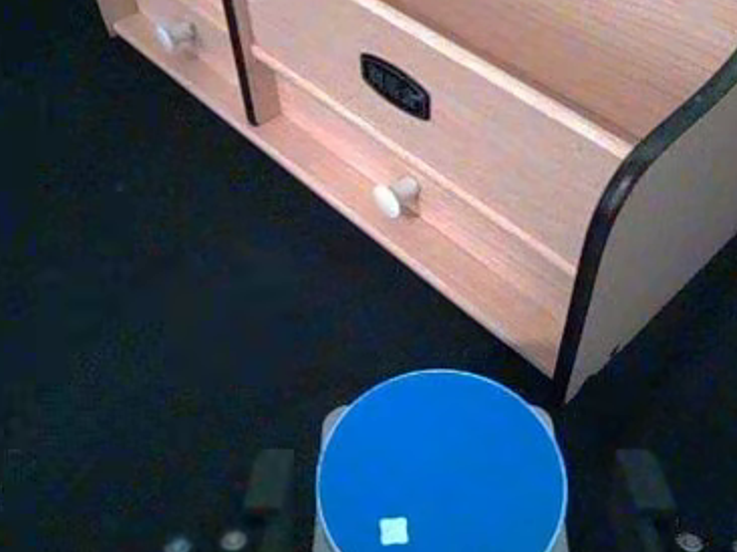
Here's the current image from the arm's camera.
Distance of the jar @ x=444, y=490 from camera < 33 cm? yes
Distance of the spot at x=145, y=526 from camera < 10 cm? no
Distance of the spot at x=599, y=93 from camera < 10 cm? no
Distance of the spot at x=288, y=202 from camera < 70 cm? yes
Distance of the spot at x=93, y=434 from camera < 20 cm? no
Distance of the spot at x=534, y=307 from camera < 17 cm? no
